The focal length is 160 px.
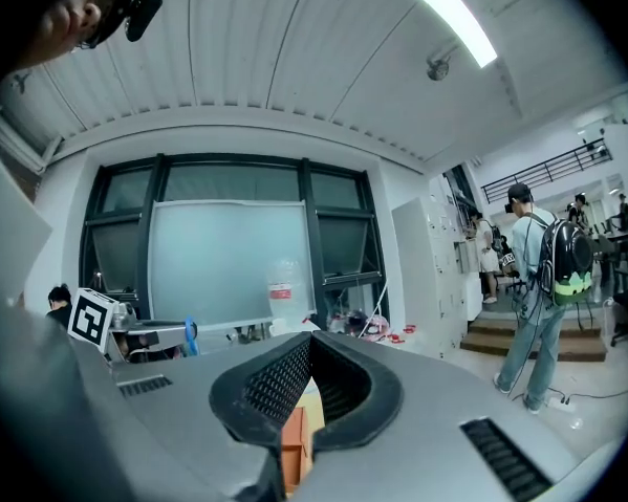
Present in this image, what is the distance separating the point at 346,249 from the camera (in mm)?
1985

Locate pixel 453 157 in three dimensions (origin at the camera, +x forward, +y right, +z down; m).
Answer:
(1.785, 2.180, -1.476)

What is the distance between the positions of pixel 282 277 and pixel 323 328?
850 mm

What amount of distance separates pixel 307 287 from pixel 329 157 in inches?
61.72

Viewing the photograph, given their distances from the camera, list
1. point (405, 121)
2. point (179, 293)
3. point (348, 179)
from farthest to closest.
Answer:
point (348, 179) → point (405, 121) → point (179, 293)

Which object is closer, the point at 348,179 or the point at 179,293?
the point at 179,293

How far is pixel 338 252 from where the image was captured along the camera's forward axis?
1936mm

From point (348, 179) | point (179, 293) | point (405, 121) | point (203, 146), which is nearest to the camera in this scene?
point (179, 293)

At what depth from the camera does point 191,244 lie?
1.257m

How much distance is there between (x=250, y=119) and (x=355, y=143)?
1238 mm

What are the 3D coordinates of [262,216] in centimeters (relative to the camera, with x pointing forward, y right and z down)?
(155.0, -52.2, -35.2)

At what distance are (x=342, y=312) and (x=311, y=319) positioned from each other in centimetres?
72.8

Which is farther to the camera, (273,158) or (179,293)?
(273,158)

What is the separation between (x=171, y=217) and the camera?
47.61 inches

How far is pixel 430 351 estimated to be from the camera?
1235 mm

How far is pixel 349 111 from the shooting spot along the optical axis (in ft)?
4.573

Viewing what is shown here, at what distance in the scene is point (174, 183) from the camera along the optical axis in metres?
1.308

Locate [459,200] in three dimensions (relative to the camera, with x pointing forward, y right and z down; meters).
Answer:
(3.308, 3.980, -1.393)

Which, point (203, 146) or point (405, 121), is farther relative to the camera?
point (405, 121)

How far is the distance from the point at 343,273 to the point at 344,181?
4.212ft

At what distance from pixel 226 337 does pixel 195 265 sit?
0.766 meters

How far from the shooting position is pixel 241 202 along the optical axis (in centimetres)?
147.6

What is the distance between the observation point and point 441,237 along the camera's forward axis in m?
1.405
